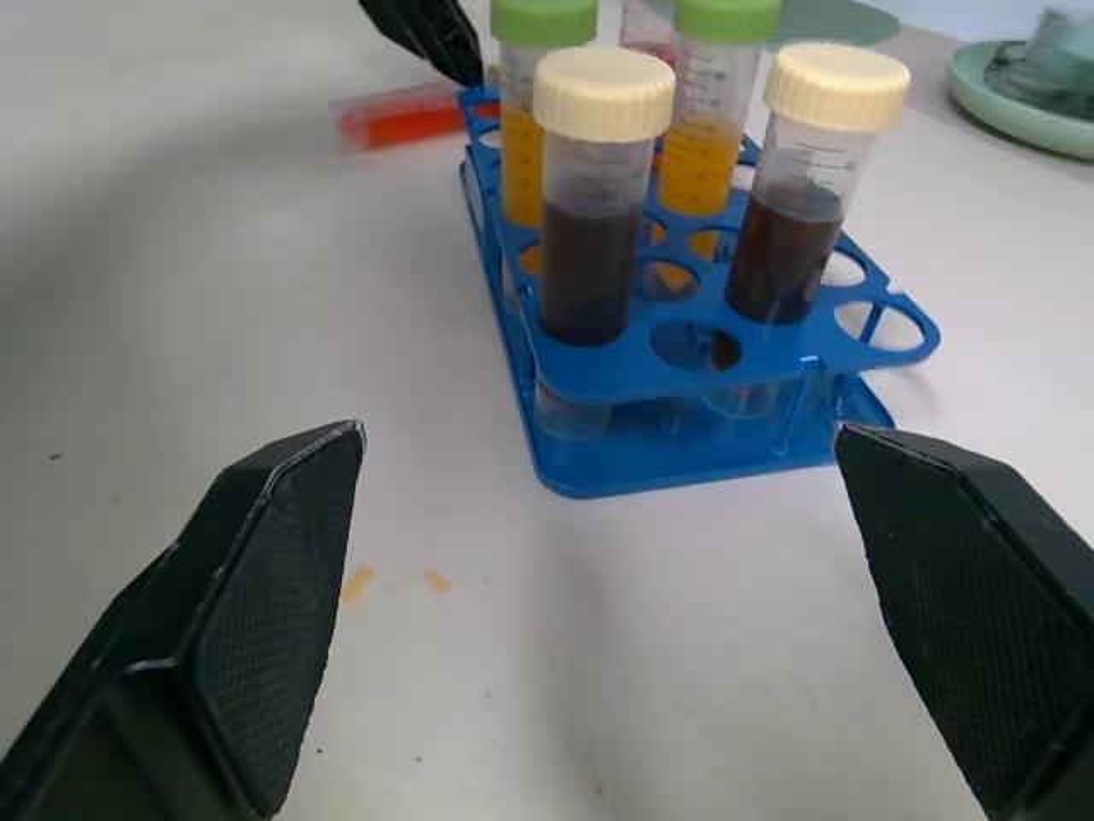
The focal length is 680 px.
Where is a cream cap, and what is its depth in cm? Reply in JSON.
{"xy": [599, 94], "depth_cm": 15.1}
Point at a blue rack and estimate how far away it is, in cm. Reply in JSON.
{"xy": [686, 419], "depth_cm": 22.9}
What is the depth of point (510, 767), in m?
0.16
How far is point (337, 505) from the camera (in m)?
0.09
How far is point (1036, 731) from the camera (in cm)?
6.1
